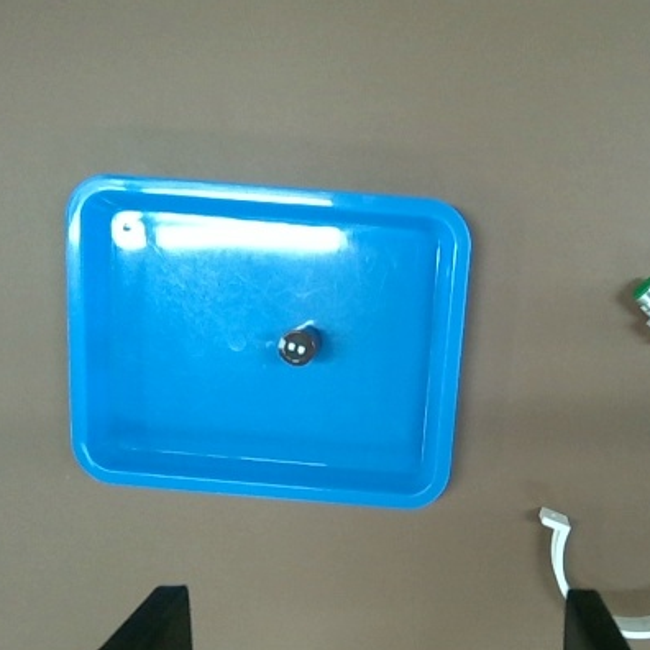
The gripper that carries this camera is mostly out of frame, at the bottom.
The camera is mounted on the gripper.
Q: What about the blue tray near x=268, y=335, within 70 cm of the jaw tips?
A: Yep.
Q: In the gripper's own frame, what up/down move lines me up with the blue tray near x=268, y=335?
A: Up: 7.0 cm.
